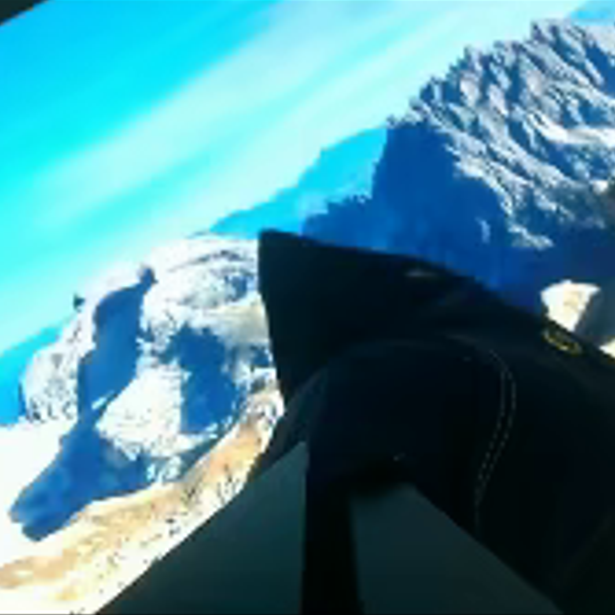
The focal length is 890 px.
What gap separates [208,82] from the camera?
107.2 cm

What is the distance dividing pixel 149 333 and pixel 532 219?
418mm

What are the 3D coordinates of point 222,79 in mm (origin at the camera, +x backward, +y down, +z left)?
(-1072, -276, 102)

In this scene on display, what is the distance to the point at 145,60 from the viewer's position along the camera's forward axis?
1.10m

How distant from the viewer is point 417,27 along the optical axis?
1.06 m

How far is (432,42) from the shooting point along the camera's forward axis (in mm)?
1050

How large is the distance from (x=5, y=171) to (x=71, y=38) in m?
0.20

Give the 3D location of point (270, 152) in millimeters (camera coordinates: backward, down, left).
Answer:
(-1015, -177, 42)

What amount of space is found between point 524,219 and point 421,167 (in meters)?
0.13

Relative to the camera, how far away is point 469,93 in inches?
39.84

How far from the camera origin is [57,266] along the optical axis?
0.98 metres

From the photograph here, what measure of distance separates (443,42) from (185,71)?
1.023 ft

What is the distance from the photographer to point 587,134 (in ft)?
3.20

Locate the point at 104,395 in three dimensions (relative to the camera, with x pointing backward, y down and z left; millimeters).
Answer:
(-893, 90, 205)

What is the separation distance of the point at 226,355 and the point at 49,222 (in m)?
0.28

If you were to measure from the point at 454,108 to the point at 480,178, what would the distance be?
0.323 feet

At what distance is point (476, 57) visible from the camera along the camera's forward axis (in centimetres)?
103.2

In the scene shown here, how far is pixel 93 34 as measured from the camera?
3.679 feet
